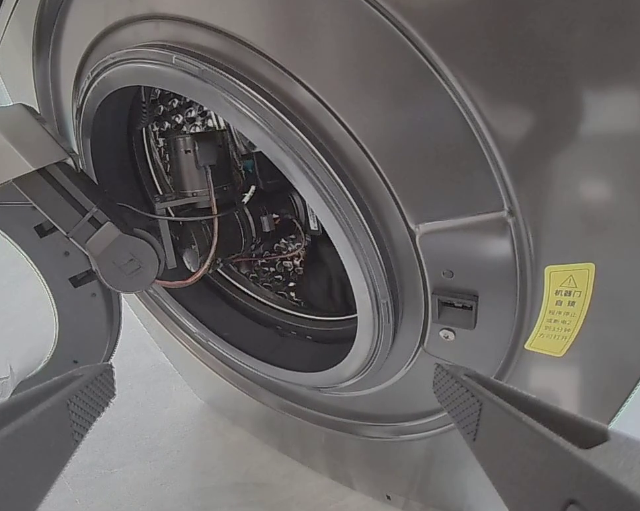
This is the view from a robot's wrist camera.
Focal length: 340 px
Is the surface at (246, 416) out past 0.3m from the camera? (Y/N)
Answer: Y
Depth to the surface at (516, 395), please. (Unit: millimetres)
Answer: The depth is 81mm.
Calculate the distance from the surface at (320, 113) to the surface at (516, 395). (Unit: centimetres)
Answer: 12.0cm or so.
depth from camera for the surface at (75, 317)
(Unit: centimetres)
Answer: About 37.3cm from the camera.
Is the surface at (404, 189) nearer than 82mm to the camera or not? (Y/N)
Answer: N
